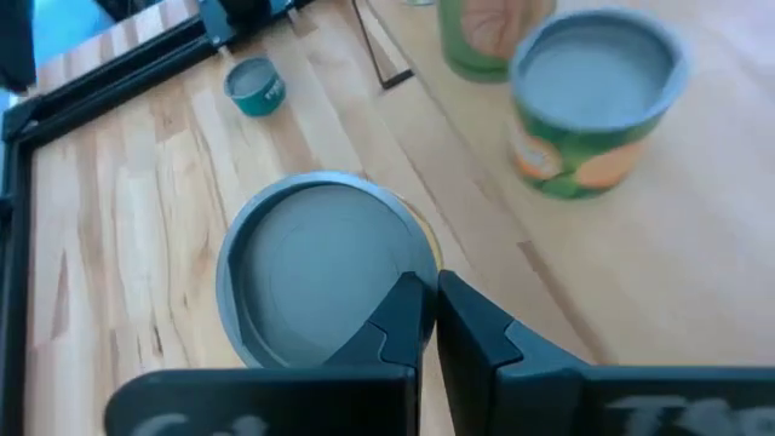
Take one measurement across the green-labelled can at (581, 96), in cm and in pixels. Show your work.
Actual size ≈ 6.2 cm
Edge pixels: (515, 54), (645, 136)
Apparent size = √((645 − 515)² + (136 − 54)²) = 154 px
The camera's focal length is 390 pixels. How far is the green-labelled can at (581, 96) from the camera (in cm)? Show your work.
Depth = focal length × actual size ÷ apparent size = 390 × 6.2 ÷ 154 = 15.7 cm
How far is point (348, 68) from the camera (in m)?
0.48
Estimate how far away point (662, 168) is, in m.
0.19
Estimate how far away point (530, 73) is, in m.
0.17
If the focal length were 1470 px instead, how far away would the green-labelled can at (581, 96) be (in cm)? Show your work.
Depth = focal length × actual size ÷ apparent size = 1470 × 6.2 ÷ 154 = 59.2 cm
